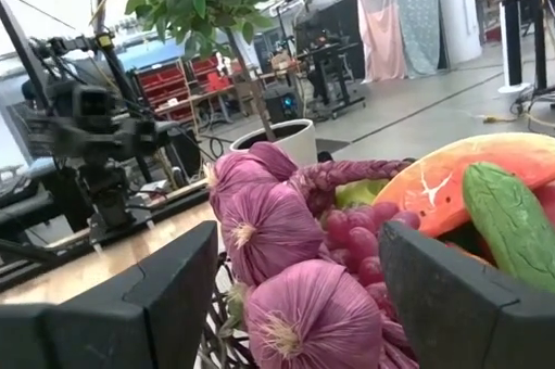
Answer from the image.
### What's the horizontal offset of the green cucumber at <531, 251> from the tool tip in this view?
right by 12.3 centimeters

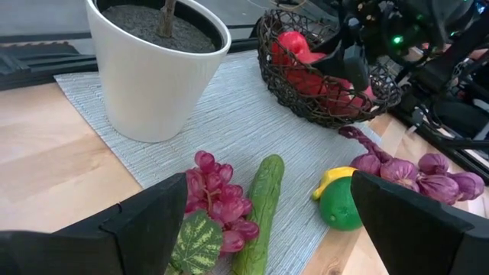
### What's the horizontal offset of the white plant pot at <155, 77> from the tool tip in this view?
left by 9.2 centimeters

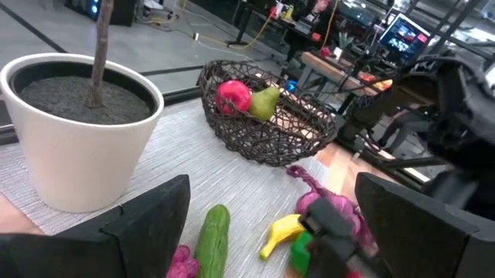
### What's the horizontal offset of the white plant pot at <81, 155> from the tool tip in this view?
left by 16.1 centimeters

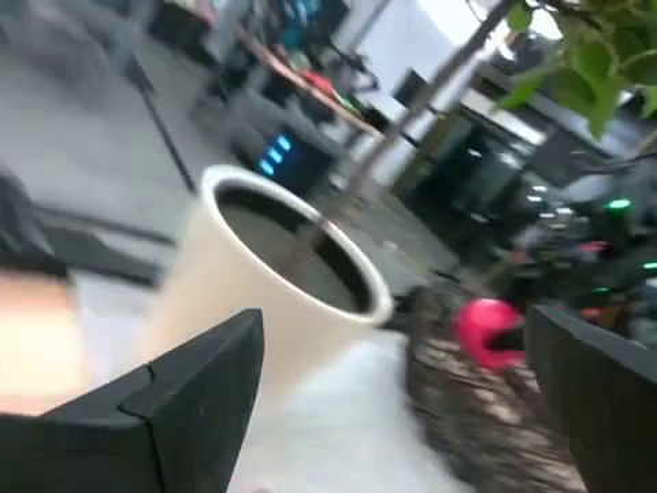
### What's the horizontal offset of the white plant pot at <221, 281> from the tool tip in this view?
left by 7.8 centimeters

